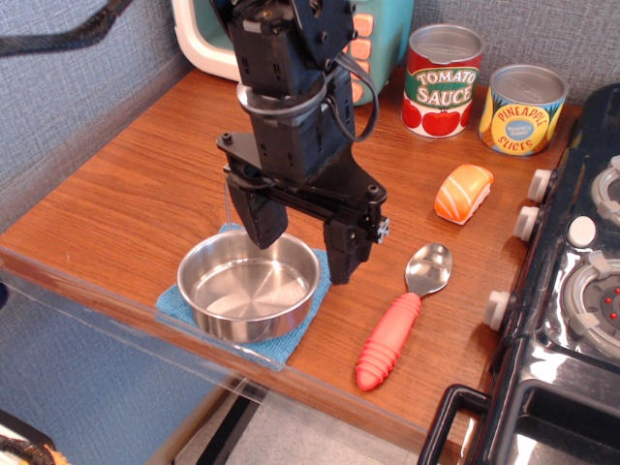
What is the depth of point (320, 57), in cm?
24.3
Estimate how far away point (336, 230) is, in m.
0.281
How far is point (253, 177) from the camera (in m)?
0.319
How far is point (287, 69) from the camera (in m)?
0.241
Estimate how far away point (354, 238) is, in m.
0.286
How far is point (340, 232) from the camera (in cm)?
28.1
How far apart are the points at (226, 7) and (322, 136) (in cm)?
7.1
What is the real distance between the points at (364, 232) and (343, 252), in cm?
1.5
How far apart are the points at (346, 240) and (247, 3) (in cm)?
11.5
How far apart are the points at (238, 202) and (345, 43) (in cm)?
10.8
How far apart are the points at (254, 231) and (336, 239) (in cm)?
6.6
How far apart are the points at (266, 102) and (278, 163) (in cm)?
3.7
